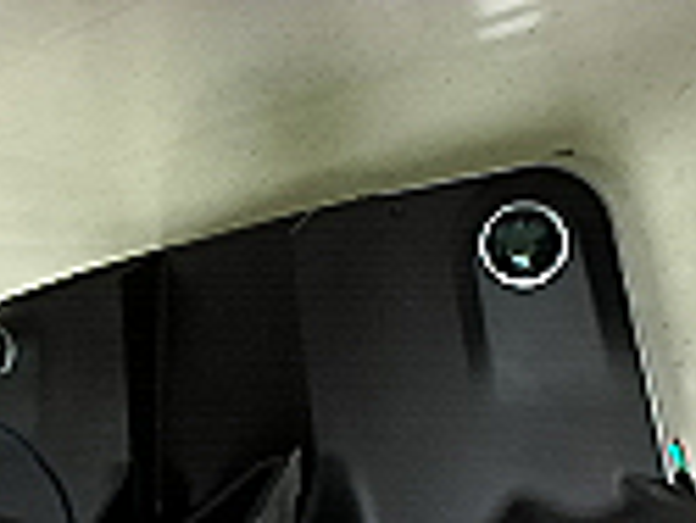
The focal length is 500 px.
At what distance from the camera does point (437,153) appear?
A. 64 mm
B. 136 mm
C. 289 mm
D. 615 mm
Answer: D.
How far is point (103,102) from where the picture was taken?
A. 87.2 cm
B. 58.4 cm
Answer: A.
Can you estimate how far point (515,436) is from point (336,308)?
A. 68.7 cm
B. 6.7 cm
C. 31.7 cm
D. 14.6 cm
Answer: D.
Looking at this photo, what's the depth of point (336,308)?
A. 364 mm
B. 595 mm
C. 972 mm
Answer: A.
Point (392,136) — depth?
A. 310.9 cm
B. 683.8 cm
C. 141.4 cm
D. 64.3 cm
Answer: D.
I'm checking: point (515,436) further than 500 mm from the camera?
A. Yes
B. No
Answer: B.
